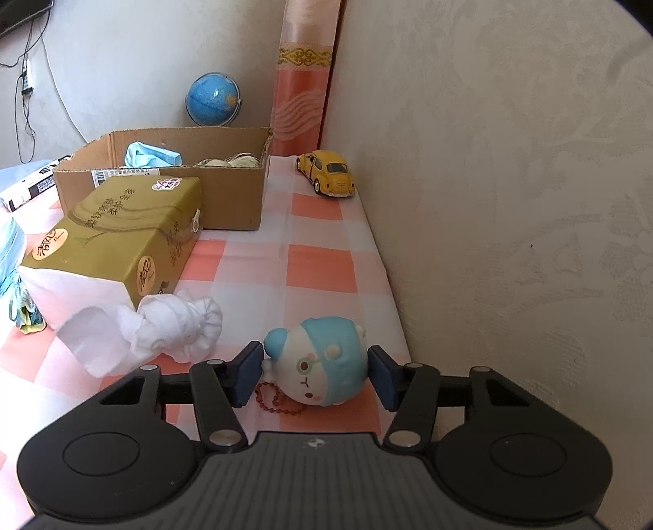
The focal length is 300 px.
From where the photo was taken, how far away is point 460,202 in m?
0.160

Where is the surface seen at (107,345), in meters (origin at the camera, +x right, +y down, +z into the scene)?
(-0.099, 0.031, 0.116)

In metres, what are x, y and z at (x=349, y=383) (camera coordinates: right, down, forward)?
(0.013, 0.045, 0.125)

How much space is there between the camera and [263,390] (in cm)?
15.9

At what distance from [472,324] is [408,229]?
4.28 inches

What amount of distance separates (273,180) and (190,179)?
16.9 cm

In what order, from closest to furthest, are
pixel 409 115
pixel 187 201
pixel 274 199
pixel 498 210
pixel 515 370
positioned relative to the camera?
pixel 515 370 → pixel 498 210 → pixel 187 201 → pixel 409 115 → pixel 274 199

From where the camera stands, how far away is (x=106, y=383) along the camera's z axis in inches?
5.56

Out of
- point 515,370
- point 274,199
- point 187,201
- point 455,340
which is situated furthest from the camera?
point 274,199

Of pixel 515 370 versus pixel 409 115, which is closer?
pixel 515 370

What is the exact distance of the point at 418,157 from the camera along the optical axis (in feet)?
0.706

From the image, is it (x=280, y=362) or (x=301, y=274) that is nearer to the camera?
(x=280, y=362)

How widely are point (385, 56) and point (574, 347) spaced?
1.179 ft

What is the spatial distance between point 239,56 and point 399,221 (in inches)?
44.54

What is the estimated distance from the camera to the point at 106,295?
0.133 meters

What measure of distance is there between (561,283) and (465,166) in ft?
0.312

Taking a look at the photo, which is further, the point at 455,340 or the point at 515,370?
the point at 455,340

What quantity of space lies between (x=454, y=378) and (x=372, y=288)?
0.505ft

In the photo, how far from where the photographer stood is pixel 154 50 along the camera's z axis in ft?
2.730

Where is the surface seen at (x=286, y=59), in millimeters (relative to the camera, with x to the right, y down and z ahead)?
(-83, -572, 638)

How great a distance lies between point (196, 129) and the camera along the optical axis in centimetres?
32.0

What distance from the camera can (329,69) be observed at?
0.685 metres

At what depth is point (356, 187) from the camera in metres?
0.393
